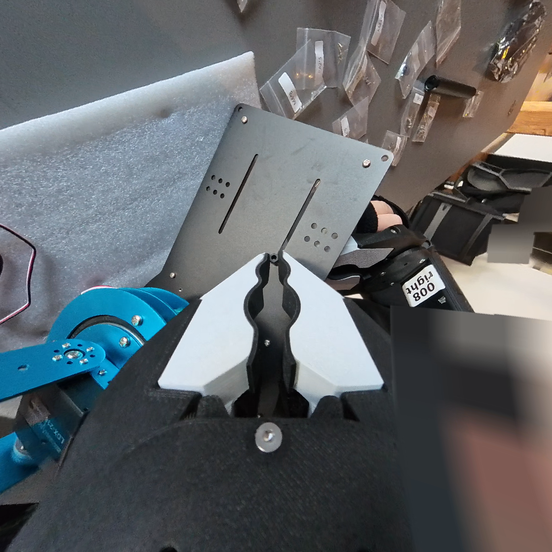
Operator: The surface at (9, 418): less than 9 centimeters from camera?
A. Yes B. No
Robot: B
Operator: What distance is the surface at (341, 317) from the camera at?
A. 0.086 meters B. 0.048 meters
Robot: A
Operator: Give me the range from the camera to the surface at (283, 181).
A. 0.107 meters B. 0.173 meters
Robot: B
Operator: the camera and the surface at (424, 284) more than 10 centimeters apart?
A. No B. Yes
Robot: B
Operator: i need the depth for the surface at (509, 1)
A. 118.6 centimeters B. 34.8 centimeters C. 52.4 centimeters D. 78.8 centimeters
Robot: B
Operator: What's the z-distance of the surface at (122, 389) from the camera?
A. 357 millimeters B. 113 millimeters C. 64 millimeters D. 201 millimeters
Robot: C
